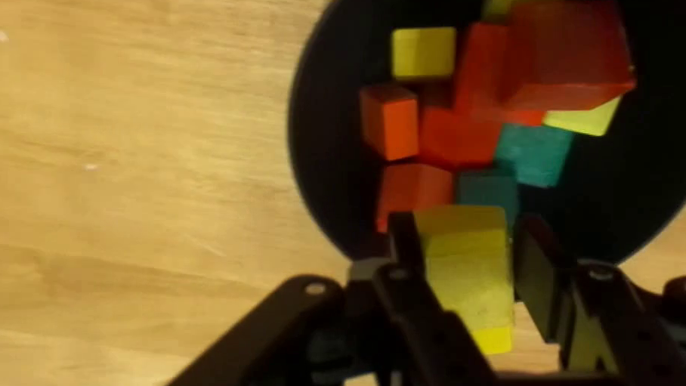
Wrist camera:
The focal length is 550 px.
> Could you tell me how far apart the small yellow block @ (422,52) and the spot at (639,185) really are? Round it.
11 centimeters
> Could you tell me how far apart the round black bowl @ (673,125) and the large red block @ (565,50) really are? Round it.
7 centimeters
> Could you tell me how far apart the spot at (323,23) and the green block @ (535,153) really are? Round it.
12 centimeters
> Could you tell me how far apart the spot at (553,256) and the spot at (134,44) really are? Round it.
23 centimeters
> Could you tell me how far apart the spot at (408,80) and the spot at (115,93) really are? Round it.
15 centimeters
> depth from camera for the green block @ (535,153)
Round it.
25 centimeters
